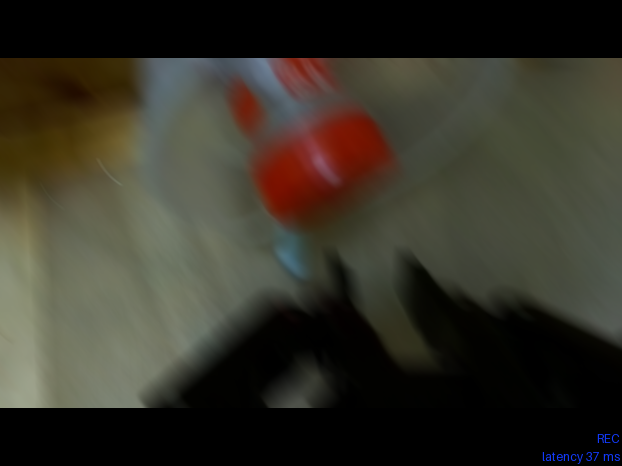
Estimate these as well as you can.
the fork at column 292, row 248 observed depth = 222 millimetres
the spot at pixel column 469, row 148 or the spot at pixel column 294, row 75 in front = The spot at pixel column 294, row 75
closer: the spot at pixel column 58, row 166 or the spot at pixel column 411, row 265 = The spot at pixel column 411, row 265
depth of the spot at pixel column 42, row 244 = 246 millimetres
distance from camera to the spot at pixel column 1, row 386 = 225 millimetres
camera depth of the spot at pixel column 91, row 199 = 251 millimetres
